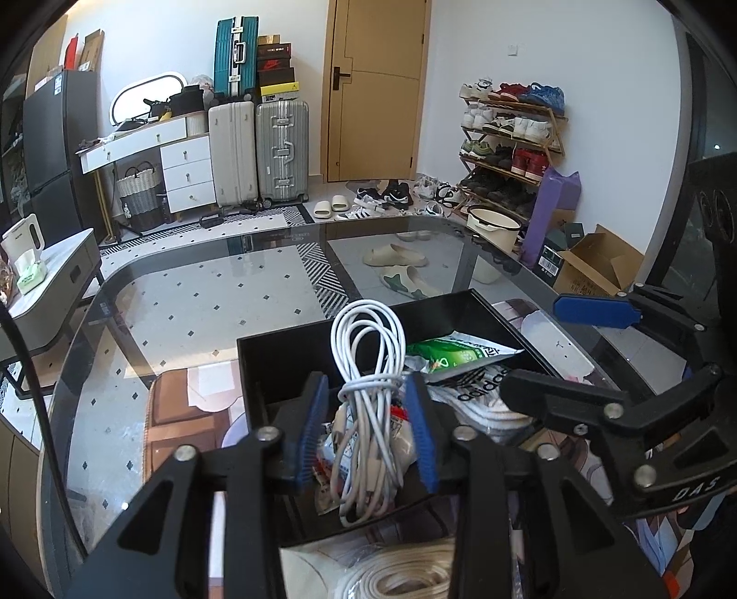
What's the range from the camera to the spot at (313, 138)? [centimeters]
Close to 201.5 centimeters.
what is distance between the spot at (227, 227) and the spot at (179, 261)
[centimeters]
Estimated: 131.0 centimeters.
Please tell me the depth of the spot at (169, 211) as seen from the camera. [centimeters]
I'd say 150.5 centimeters.
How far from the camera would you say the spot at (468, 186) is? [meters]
About 1.643 meters from the camera.
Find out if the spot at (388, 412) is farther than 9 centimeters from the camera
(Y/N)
Y
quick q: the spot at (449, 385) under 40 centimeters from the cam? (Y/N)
Y
